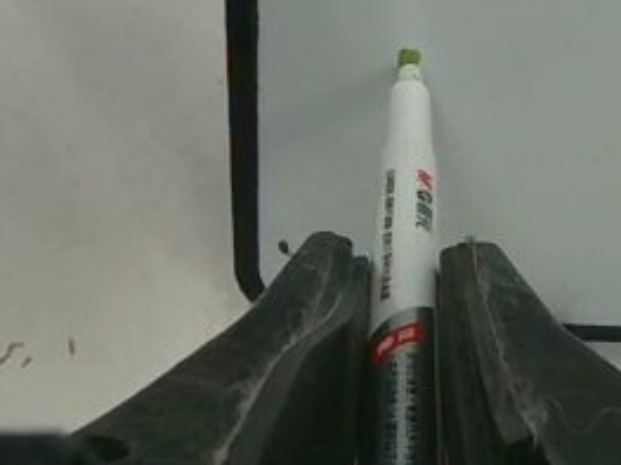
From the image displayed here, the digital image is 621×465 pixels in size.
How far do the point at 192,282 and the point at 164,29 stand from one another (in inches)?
3.00

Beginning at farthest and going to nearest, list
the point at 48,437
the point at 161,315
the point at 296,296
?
the point at 161,315 > the point at 296,296 > the point at 48,437

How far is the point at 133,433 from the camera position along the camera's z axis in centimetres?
7.9

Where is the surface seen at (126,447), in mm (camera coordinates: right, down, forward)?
(-13, 15, 75)

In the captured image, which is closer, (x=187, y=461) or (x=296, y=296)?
(x=187, y=461)

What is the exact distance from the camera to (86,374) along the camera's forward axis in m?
0.27

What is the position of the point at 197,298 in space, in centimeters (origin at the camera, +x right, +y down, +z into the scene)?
(-2.9, 1.7, 27.6)

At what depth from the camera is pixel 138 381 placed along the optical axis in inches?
10.63

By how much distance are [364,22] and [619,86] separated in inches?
2.05

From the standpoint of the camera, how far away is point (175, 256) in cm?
28.0

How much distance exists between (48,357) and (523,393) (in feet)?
0.68

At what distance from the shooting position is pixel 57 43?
0.984 feet

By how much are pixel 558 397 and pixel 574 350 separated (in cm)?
1.2

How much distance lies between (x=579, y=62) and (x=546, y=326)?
0.10 m

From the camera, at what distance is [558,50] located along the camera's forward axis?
0.19 m

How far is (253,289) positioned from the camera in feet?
0.77

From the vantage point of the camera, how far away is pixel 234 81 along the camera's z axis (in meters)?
0.20

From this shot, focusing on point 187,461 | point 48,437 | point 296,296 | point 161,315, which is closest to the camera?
point 48,437

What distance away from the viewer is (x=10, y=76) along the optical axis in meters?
0.30

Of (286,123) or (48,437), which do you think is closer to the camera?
(48,437)

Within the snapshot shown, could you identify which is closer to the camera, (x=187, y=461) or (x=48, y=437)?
(x=48, y=437)

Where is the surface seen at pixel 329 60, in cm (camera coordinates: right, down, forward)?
(0.4, -3.3, 19.2)

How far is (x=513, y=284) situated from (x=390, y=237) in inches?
1.27
